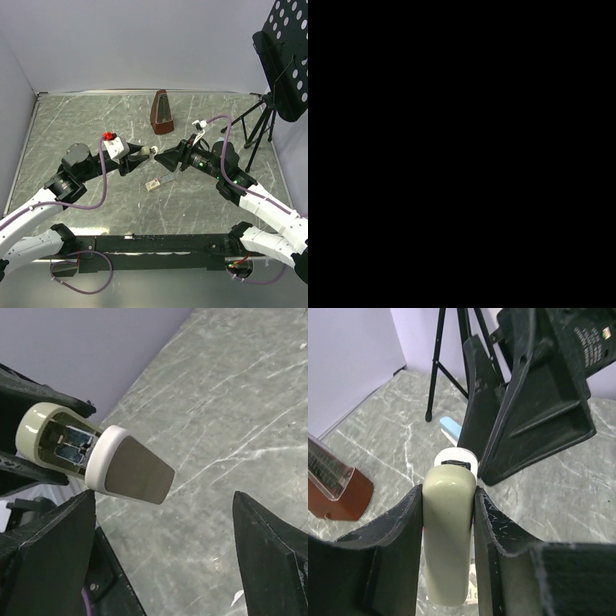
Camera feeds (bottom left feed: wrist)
Which way is the white end cap at (98,454) from the fingertips, left or right, and how far?
(A) 2.5 centimeters to the left
(B) 2.5 centimeters to the right
(A)
